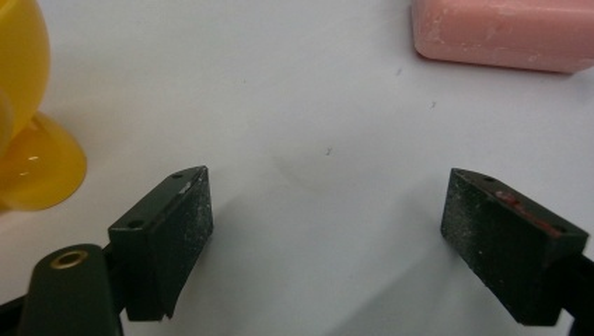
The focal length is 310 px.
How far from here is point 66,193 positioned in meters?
0.104

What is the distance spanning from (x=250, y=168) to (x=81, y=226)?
0.059 metres

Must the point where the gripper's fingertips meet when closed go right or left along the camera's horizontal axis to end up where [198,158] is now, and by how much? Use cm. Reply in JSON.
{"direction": "left", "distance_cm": 4.7}

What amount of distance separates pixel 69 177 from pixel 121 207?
0.021 m

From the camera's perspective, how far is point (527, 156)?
11.5 cm

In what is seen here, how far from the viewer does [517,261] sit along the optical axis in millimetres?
65

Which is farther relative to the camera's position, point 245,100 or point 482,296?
point 245,100

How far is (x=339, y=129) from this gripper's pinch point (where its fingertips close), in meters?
0.025

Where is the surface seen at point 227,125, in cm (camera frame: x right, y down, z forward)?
(-2.8, -1.7, 12.1)

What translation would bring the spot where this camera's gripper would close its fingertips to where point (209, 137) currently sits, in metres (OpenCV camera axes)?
(-0.044, -0.019, 0.005)

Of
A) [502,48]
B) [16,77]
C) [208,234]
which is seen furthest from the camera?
[502,48]

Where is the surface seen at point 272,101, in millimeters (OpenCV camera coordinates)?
(-10, -28, 127)

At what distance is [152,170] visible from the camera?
0.112 meters

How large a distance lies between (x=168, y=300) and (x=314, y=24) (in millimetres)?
137

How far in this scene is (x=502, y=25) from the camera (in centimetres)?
11.7

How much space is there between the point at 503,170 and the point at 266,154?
0.088 metres

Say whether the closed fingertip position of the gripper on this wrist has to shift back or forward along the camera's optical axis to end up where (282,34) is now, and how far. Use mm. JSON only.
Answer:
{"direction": "forward", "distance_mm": 34}

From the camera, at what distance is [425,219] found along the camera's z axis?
0.103 m

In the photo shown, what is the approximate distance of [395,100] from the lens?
0.128m

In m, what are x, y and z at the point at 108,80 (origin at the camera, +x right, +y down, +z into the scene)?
(-0.083, -0.039, 0.133)

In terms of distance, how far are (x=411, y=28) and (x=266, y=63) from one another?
0.075 m

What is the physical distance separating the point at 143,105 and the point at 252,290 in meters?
0.088

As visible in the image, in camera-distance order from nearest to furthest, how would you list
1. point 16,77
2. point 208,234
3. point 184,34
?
point 16,77 < point 208,234 < point 184,34

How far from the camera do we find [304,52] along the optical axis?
0.464 feet

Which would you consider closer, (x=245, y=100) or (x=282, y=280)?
(x=282, y=280)

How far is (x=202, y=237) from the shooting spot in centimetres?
8.8

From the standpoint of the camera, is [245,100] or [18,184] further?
[245,100]
